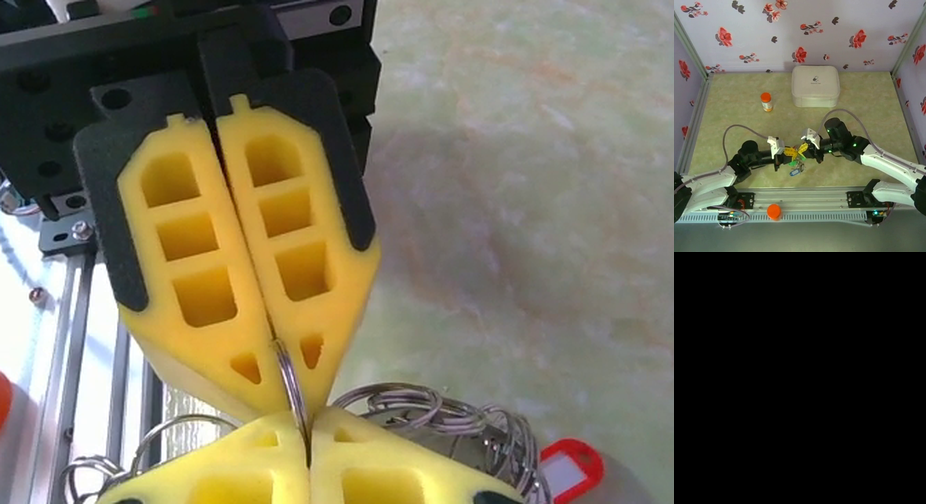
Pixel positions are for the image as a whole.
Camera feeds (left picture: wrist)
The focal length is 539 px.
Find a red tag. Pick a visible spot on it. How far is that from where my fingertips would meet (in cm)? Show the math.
Where the fingertips would meet: at (307, 437), depth ≈ 9.3 cm
Red tag: at (565, 466), depth ≈ 23.1 cm
Forward = object depth - fingertip depth = 23.1 - 9.3 = 13.8 cm
Right of the fingertips ≈ 11.5 cm
Down from the fingertips ≈ 6.8 cm
Distance = sqrt(forward^2 + right^2 + down^2) = sqrt(13.8^2 + 11.5^2 + 6.8^2) = 19.2 cm
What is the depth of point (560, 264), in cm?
29.3
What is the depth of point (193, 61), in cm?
12.1
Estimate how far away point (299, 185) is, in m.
0.11
